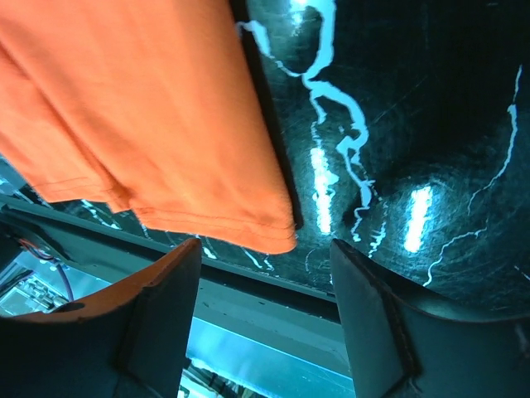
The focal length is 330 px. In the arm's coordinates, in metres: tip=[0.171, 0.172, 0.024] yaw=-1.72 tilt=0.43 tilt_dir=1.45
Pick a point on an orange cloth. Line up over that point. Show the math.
Orange cloth: at (129, 109)
Where the gripper would land: (272, 229)
Offset right in the image ≈ -0.067 m
Offset up in the image ≈ 0.048 m
Image right, in the arm's axes = (cos(yaw), sin(yaw)) = (cos(-1.72), sin(-1.72)) = (-0.149, -0.989)
Image up, in the arm's axes = (-sin(yaw), cos(yaw)) = (0.989, -0.149)
Move = offset right × image right + offset up × image up = -0.067 × (-0.149, -0.989) + 0.048 × (0.989, -0.149) = (0.057, 0.059) m
Goal = tip + move = (0.171, 0.172) + (0.057, 0.059) = (0.228, 0.231) m
Distance to move = √(0.057² + 0.059²) = 0.082 m
Lined up before moving (within 0.02 m)? 0.082 ≥ 0.02, so no
